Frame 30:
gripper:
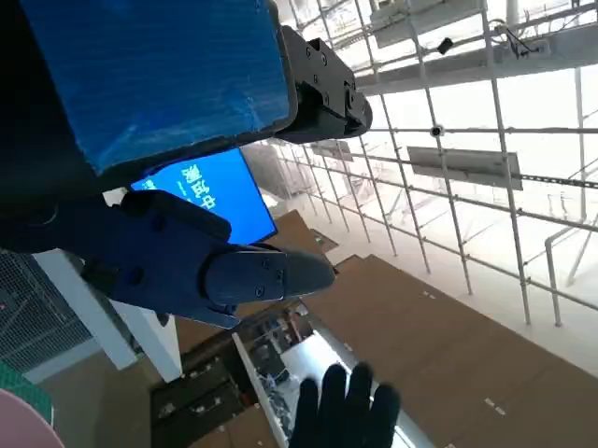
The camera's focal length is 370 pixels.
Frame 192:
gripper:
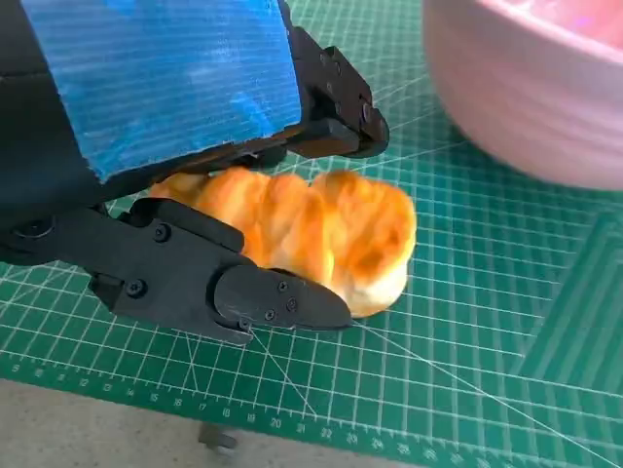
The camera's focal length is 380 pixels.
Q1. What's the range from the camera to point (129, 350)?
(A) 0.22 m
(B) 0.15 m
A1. B

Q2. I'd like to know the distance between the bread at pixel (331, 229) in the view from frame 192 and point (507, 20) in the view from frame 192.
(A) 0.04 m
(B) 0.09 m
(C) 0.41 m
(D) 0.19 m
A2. B

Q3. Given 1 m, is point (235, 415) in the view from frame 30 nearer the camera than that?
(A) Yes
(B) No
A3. B

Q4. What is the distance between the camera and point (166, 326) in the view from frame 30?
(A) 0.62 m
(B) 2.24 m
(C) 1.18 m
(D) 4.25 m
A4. C

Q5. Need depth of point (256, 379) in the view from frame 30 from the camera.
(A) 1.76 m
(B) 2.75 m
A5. B

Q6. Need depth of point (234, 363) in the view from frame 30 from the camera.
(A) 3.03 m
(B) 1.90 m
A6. A

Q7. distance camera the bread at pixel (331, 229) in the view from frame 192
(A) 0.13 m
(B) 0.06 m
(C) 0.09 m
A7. A

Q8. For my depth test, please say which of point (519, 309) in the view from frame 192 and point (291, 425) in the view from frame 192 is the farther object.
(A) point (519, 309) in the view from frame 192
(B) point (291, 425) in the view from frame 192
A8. A

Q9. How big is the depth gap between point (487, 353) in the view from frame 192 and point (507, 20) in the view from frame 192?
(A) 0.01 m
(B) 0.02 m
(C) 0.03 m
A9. C

